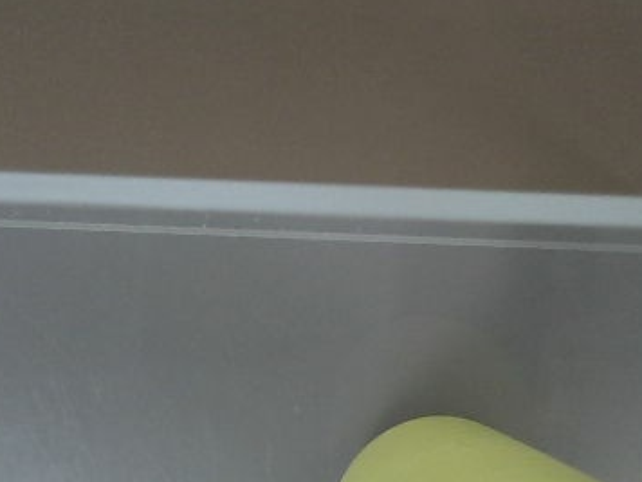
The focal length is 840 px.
pixel (x=493, y=398) depth estimate	23.2 cm.
pixel (x=632, y=18) / pixel (x=284, y=401) distance	14.0 cm.
pixel (x=210, y=399) ↔ pixel (x=339, y=435) distance	3.7 cm.
pixel (x=240, y=210) distance from lens	22.6 cm.
line length pixel (x=493, y=398) to pixel (x=240, y=210)	8.7 cm.
viewer distance to pixel (x=210, y=399)	23.1 cm.
